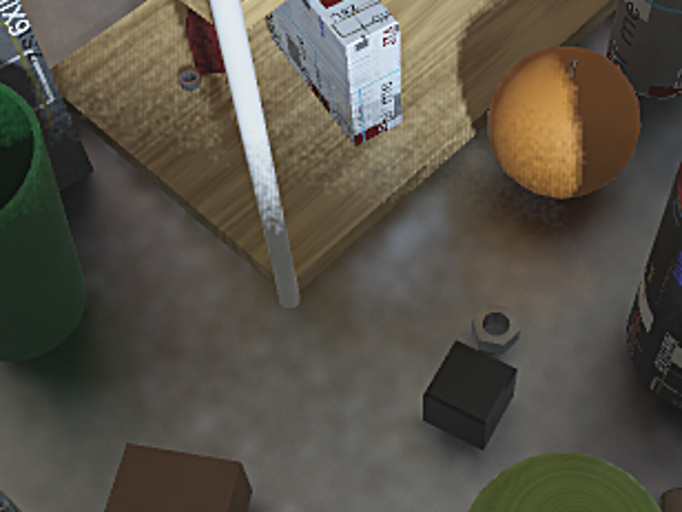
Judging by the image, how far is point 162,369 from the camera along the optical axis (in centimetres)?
49.8

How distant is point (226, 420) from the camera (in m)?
0.482

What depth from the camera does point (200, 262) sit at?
526 millimetres

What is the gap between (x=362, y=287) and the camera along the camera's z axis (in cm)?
51.3

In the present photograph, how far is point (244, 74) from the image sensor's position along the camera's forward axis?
37.2 cm

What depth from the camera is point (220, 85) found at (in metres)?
0.567

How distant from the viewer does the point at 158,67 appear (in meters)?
0.575

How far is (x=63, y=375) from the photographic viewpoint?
1.638ft

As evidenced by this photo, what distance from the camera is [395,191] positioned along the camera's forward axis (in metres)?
0.526
